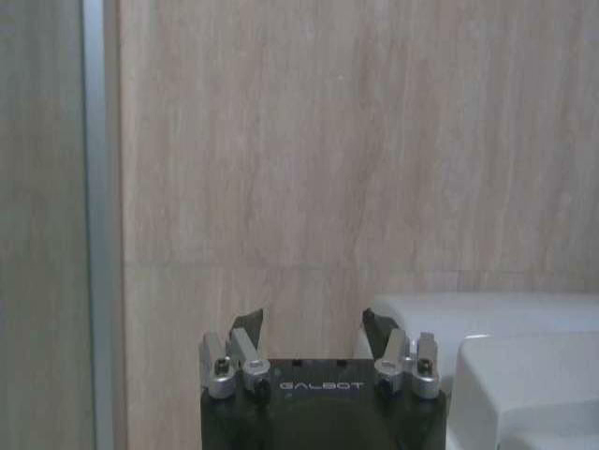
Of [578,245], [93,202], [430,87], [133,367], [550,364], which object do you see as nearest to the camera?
[550,364]

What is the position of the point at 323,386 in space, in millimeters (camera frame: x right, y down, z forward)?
(8, 50, 130)

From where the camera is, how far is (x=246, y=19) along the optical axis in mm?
442

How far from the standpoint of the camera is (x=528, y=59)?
53.5 centimetres

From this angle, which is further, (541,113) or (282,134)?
(541,113)

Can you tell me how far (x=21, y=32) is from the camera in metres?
0.377

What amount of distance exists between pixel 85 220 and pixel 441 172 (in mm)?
551

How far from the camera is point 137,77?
425mm

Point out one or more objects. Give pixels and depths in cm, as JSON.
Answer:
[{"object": "toilet", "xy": [506, 374], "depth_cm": 28.5}]

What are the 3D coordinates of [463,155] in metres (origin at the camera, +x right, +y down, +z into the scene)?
(0.285, -0.100, 0.536)

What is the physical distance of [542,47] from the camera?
538 millimetres

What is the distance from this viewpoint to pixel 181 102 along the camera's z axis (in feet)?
1.438

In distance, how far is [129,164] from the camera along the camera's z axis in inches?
17.11

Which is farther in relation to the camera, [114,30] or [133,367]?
[133,367]

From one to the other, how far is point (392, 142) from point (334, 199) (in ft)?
0.399

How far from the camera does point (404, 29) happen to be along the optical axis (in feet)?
1.596

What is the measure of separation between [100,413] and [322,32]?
1.741 feet

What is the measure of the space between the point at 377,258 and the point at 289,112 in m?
0.236
